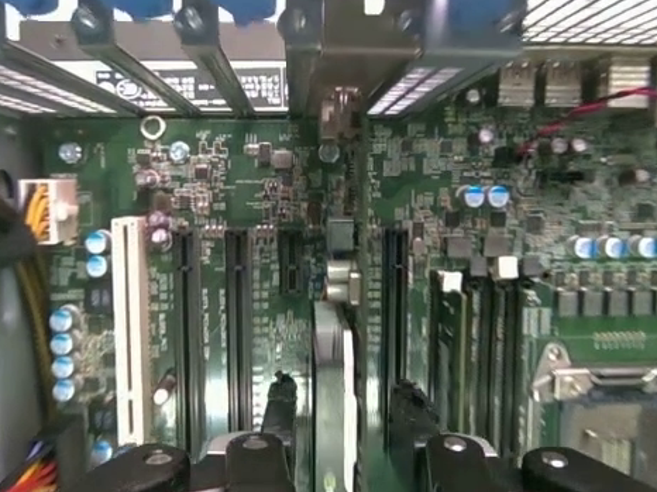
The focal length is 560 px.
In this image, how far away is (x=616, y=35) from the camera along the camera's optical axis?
171 millimetres

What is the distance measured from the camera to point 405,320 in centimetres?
22.3

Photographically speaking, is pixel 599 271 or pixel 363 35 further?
pixel 599 271

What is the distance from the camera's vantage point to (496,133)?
219mm

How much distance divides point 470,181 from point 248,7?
143mm

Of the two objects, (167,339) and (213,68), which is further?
(167,339)

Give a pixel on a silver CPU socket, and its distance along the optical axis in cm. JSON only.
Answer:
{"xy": [609, 405], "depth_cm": 23.3}

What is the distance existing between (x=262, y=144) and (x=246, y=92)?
0.164 ft

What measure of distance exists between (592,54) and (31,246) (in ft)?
0.646

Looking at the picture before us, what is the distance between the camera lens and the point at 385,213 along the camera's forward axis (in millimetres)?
221

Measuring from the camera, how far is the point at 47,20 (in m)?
0.104

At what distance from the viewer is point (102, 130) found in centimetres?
21.1

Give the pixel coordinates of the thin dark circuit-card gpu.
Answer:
(333, 398)

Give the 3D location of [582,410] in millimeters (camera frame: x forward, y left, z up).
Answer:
(233, -106, -68)

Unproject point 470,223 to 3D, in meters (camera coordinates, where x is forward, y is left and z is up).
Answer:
(0.224, -0.057, 0.009)

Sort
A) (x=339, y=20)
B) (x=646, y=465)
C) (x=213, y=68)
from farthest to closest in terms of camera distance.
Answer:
1. (x=646, y=465)
2. (x=213, y=68)
3. (x=339, y=20)

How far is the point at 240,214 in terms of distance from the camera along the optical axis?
0.715 feet

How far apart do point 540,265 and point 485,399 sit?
0.061 m

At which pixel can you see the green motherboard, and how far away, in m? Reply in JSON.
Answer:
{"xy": [602, 209], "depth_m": 0.226}

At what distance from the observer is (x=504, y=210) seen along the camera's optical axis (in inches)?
8.81
